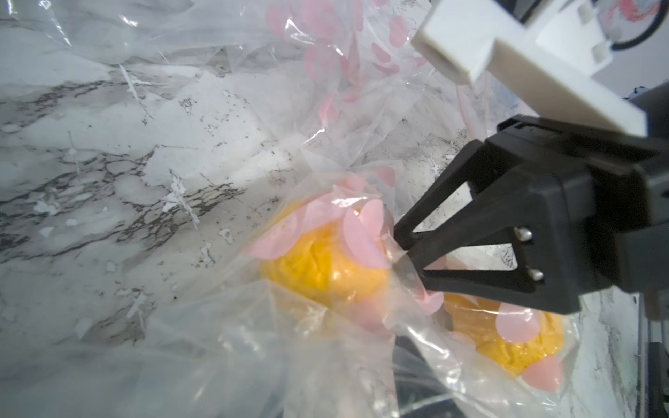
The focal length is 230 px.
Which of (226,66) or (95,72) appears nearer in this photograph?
(95,72)

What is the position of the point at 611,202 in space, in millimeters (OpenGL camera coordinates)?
(91, 3, -78)

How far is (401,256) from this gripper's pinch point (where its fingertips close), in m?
0.051

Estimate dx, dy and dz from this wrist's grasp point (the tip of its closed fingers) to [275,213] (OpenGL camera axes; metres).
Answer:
(-0.044, 0.050, -0.069)

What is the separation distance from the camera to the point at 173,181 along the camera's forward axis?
144mm

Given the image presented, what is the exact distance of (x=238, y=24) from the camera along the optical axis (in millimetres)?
221

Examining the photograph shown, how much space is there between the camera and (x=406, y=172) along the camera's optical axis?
24.5 centimetres

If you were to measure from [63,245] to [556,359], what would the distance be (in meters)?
0.245

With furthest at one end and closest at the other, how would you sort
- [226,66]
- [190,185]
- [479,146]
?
1. [226,66]
2. [190,185]
3. [479,146]

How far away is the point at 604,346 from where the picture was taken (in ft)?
0.934

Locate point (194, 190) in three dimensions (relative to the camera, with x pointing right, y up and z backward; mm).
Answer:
(-90, 13, -148)

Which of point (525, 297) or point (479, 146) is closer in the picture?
point (525, 297)

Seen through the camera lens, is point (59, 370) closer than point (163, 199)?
Yes

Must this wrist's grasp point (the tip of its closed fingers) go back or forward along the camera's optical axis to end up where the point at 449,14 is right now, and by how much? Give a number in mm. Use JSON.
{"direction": "back", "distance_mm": 19}

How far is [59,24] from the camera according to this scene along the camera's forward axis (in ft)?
0.496

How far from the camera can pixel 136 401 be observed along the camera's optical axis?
0.337ft

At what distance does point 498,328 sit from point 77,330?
0.643 ft

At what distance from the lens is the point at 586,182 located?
0.260ft

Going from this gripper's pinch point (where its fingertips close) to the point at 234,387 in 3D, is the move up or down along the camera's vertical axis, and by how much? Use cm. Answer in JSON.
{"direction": "down", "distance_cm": 3.0}

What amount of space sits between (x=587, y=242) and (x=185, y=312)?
18.0 centimetres

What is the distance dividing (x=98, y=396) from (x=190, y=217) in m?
0.082

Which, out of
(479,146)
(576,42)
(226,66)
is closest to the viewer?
(576,42)

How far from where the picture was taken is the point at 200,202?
14.6cm

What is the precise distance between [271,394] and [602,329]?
43.4 centimetres

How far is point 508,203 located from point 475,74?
45mm

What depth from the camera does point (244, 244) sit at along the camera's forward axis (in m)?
0.148

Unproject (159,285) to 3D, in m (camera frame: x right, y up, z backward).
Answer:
(-0.093, -0.035, -0.122)
